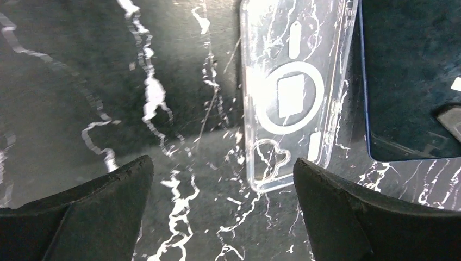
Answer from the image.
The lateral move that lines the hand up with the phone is 12.5 cm to the right.
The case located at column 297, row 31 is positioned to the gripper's right.
